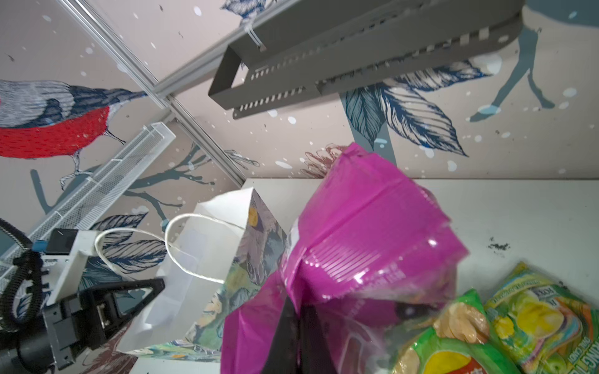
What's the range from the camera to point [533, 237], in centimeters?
35.1 cm
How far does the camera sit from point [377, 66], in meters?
0.236 m
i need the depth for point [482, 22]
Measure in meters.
0.170 m
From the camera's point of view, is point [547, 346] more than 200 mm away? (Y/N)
Y
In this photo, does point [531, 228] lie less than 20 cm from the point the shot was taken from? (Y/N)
N
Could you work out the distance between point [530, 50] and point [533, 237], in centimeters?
27.3 cm
